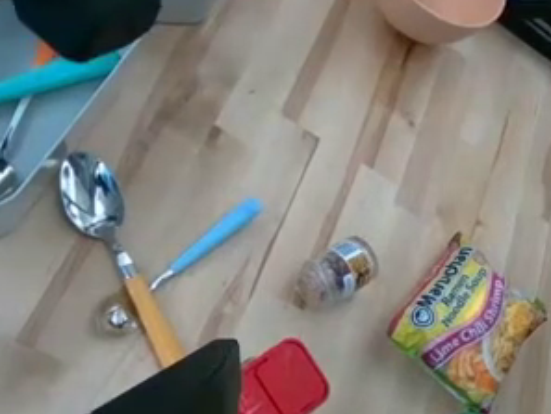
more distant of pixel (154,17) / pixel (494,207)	pixel (494,207)
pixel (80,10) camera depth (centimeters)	27
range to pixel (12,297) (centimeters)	42
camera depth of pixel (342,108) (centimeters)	58
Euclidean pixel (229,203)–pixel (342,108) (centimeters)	16
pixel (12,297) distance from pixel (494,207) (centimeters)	44
